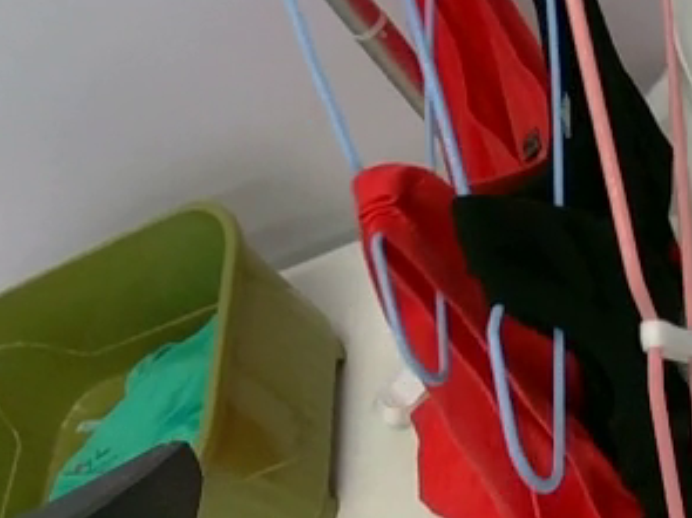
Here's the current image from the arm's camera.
What's the as-the-crow-flies distance from the point at (503, 261) to the green basin seen at (277, 418)?
Around 40.8 centimeters, point to point.
what is distance of the point at (188, 378) to the camera
Depth: 77.9 centimeters.
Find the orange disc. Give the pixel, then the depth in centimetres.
I can't spot any orange disc.
What distance is the point at (273, 273) from the camera at?
About 73.3 centimeters.
Point to the teal cloth.
(146, 401)
